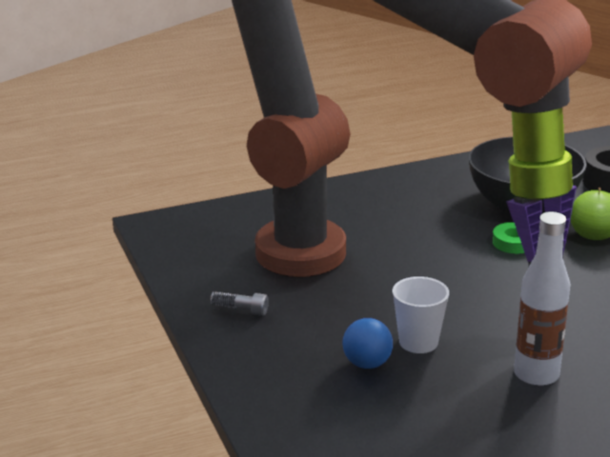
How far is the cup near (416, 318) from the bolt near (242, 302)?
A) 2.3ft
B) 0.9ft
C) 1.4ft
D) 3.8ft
B)
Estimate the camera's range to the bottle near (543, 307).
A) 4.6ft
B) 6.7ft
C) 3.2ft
A)
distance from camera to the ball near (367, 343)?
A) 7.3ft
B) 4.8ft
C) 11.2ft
B)
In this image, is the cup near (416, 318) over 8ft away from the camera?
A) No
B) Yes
A)
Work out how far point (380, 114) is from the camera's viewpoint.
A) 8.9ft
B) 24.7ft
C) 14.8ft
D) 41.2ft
C)
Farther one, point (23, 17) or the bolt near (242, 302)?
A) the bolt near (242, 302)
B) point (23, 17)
B)
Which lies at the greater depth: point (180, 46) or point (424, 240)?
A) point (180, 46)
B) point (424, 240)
A)
